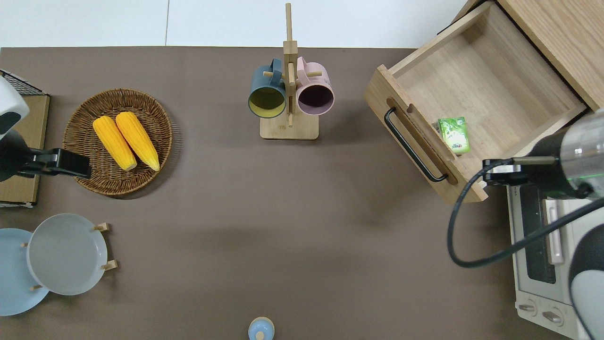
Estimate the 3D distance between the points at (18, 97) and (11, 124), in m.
0.031
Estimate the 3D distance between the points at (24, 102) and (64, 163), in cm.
10.2
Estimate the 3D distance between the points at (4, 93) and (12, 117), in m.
0.026
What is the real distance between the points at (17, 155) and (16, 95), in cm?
8.6
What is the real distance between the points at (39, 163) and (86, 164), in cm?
5.7
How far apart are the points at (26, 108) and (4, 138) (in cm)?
6.0
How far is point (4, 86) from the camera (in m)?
0.355
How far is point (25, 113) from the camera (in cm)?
36.5
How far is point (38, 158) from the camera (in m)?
0.432
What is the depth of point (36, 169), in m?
0.446
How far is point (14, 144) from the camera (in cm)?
39.9
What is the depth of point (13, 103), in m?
0.350
